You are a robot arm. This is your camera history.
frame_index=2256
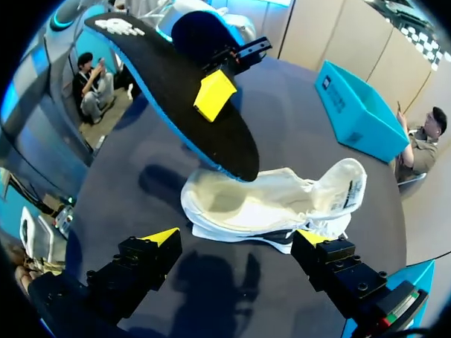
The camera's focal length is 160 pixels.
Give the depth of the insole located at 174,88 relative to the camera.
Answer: 3.6 in.
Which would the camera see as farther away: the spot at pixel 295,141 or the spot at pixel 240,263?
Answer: The spot at pixel 295,141.
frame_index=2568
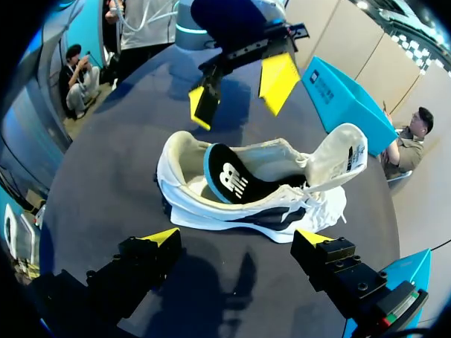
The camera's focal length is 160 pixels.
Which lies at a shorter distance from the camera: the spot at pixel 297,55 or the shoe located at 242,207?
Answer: The shoe located at 242,207.
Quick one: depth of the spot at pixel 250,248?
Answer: 7.8 in.
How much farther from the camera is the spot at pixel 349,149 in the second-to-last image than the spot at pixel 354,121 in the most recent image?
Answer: 2.0 in.
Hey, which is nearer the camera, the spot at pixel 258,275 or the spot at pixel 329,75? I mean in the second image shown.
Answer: The spot at pixel 258,275.
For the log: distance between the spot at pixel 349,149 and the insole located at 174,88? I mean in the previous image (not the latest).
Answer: 19.2 in.
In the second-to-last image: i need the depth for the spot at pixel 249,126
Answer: 14.4 in.
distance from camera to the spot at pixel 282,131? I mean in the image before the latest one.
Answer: 14.4 in.
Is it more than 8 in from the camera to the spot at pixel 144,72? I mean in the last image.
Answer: Yes.
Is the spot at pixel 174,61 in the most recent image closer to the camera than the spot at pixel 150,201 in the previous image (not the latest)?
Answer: No.
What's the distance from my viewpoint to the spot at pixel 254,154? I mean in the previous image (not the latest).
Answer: 6.4 in.
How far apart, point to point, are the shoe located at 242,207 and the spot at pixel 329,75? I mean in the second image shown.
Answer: 20.5 in.
